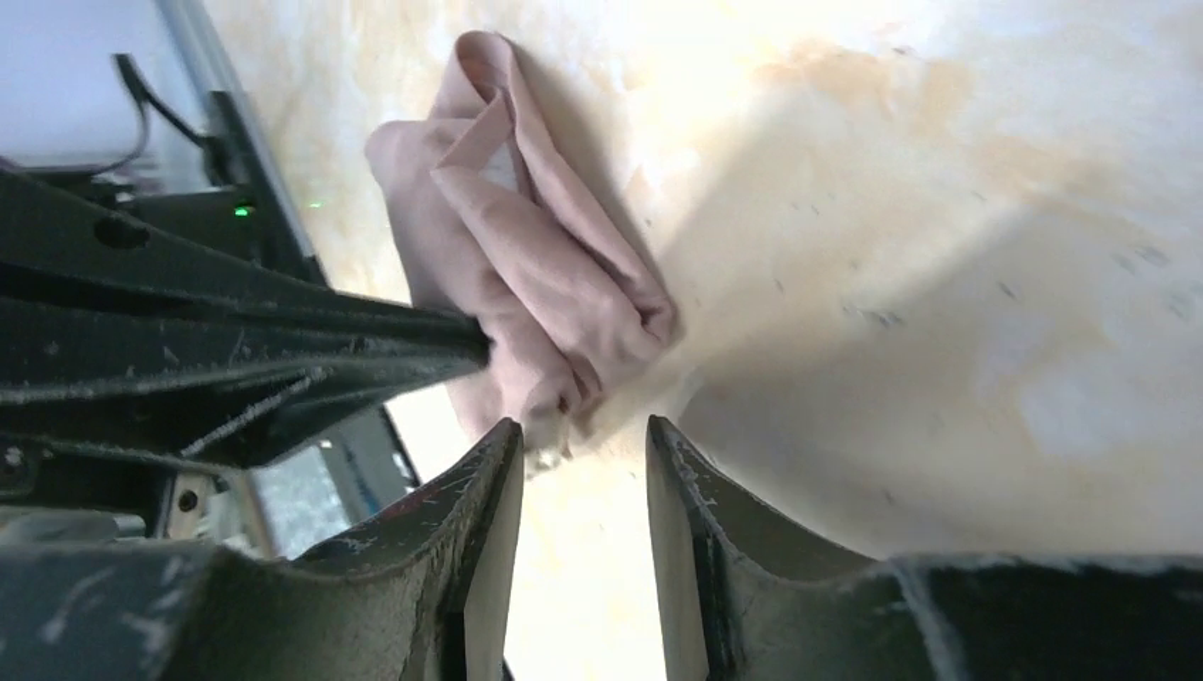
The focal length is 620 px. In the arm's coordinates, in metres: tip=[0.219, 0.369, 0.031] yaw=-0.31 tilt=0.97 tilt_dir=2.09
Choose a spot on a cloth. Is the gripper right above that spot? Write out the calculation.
Cloth: pixel (519, 258)
Going straight down, the gripper lands at: (636, 410)
Error right in the image ≈ -0.016 m
Error up in the image ≈ 0.040 m
Image right, in the arm's axes = (cos(yaw), sin(yaw)) = (cos(-0.31), sin(-0.31)) = (0.952, -0.305)
Image up, in the arm's axes = (-sin(yaw), cos(yaw)) = (0.305, 0.952)
Move = error right × image right + error up × image up = -0.016 × (0.952, -0.305) + 0.040 × (0.305, 0.952) = (-0.003, 0.043) m
New position = tip + move = (0.219, 0.369) + (-0.003, 0.043) = (0.216, 0.412) m
Length of the move = √((-0.003)² + 0.043²) = 0.043 m
Lined up (within 0.02 m)? 0.043 ≥ 0.02, so no
